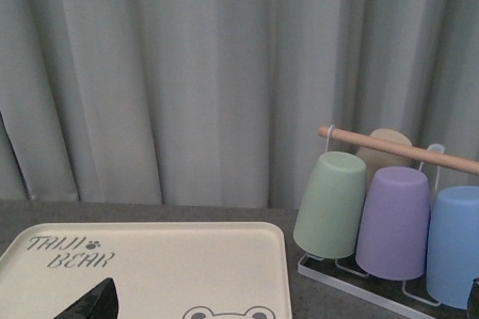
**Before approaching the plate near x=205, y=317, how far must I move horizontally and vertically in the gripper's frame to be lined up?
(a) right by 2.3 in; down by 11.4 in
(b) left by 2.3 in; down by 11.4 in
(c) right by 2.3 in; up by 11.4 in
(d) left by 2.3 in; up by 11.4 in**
(b)

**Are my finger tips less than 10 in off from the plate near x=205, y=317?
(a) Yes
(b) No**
(b)

